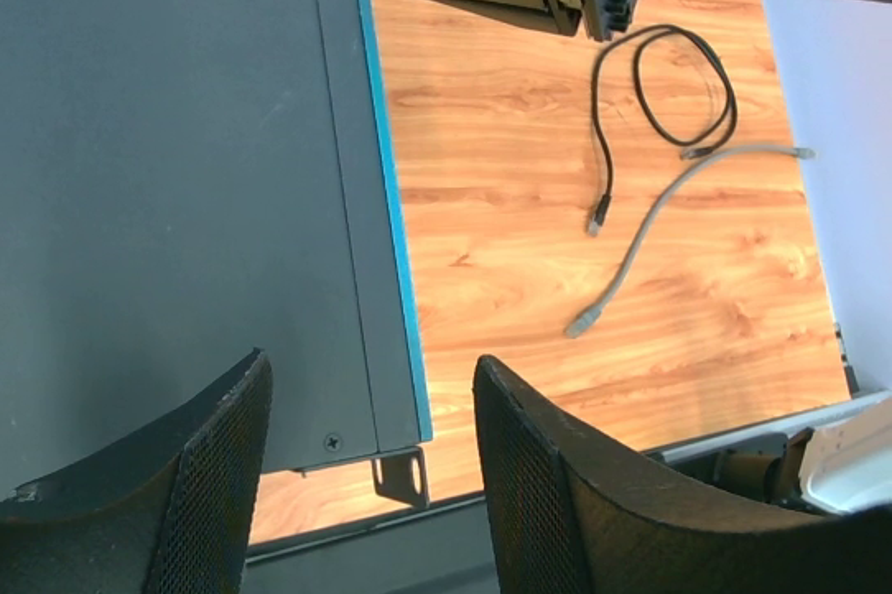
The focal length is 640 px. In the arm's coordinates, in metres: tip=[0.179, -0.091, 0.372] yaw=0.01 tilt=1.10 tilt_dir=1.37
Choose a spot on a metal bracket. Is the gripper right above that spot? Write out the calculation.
Metal bracket: at (400, 471)
Going straight down, the gripper lands at: (311, 375)
Offset right in the image ≈ 0.035 m
Offset up in the image ≈ -0.029 m
Image right, in the arm's axes = (cos(yaw), sin(yaw)) = (cos(0.01), sin(0.01)) = (1.000, 0.010)
Image up, in the arm's axes = (-sin(yaw), cos(yaw)) = (-0.010, 1.000)
Move = offset right * image right + offset up * image up = 0.035 * (1.000, 0.010) + (-0.029) * (-0.010, 1.000) = (0.035, -0.029) m
New position = tip + move = (0.179, -0.091) + (0.035, -0.029) = (0.214, -0.120) m
Length of the move = sqrt(0.035^2 + (-0.029)^2) = 0.045 m
Lined up (within 0.02 m)? 0.045 >= 0.02, so no
